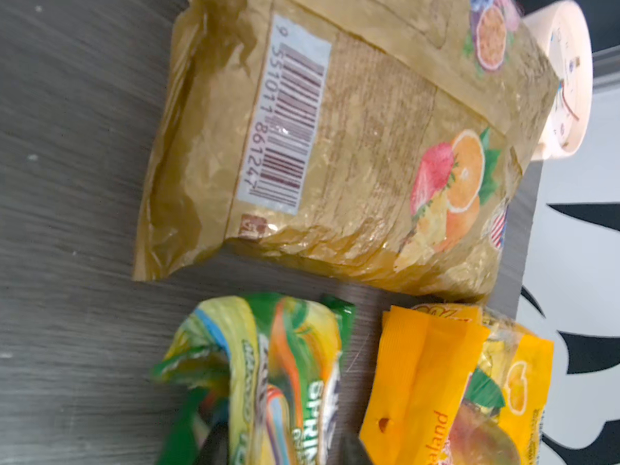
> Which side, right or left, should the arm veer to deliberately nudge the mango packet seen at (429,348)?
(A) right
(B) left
(A)
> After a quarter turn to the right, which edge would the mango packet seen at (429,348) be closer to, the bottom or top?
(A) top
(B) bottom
(B)
